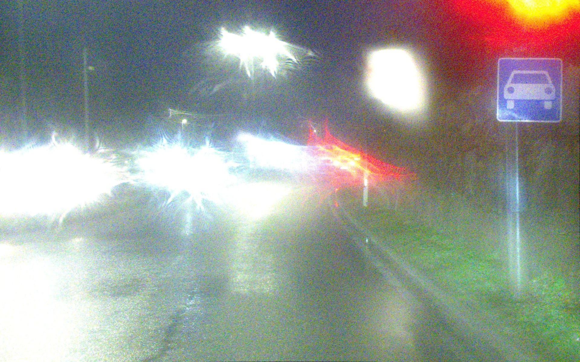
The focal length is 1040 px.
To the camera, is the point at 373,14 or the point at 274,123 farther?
the point at 274,123

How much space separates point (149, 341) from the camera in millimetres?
8684

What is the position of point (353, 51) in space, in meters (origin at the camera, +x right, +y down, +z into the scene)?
(1.56, -2.96, 24.48)

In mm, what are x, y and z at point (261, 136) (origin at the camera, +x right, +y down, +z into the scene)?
(-1788, -2756, 70660)

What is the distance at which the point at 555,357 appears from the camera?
7197mm

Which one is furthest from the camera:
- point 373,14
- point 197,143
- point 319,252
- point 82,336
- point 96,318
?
point 197,143

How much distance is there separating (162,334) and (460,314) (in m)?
2.80

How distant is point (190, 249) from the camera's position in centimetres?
1756

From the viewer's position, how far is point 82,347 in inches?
330

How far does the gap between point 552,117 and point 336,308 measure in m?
2.97

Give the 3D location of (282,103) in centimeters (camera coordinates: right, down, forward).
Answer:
(-34, -502, 7054)

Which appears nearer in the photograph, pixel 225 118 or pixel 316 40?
pixel 316 40

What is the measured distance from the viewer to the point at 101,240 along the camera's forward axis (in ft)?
63.7

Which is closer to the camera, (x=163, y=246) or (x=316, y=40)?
(x=163, y=246)

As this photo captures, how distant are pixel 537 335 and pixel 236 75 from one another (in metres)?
62.8

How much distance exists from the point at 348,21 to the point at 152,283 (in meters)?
12.8

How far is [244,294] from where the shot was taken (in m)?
11.5

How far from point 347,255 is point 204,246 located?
109 inches

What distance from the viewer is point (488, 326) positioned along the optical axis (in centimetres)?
941

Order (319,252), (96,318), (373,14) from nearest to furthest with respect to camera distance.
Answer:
1. (96,318)
2. (319,252)
3. (373,14)

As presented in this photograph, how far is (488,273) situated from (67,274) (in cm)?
536

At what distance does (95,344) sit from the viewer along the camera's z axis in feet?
27.9

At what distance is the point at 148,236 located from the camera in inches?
788
